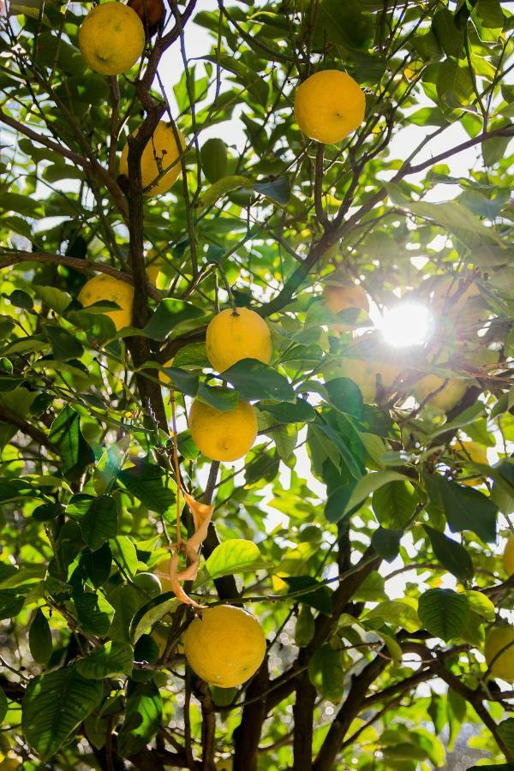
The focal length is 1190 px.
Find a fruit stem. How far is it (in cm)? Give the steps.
Pixel: (175, 465)
Endpoints: (171, 388), (178, 547)
Apparent size = √((178 - 171)² + (547 - 388)²) = 159 px
Actual size ≈ 13.3 cm
Depth = focal length · actual size / apparent size = 1190 · 13.3 / 159 = 99.5 cm
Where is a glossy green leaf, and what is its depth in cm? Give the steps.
Pixel: (56, 708)
Endpoints: (31, 745), (80, 675)
Apparent size = √((80 - 31)² + (745 - 675)²) = 85 px
Actual size ≈ 7.3 cm
Depth = focal length · actual size / apparent size = 1190 · 7.3 / 85 = 102.2 cm
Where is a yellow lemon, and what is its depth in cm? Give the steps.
Pixel: (224, 646)
Endpoints: (210, 607), (240, 684)
Apparent size = √((240 - 210)² + (684 - 607)²) = 83 px
Actual size ≈ 8.0 cm
Depth = focal length · actual size / apparent size = 1190 · 8.0 / 83 = 114.7 cm
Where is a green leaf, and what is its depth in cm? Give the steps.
Pixel: (448, 218)
Endpoints: (386, 185), (499, 242)
Apparent size = √((499 - 386)² + (242 - 185)²) = 127 px
Actual size ≈ 9.9 cm
Depth = focal length · actual size / apparent size = 1190 · 9.9 / 127 = 92.8 cm
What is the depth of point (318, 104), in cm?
115.1
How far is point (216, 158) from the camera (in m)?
1.438
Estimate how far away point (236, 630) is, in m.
1.144
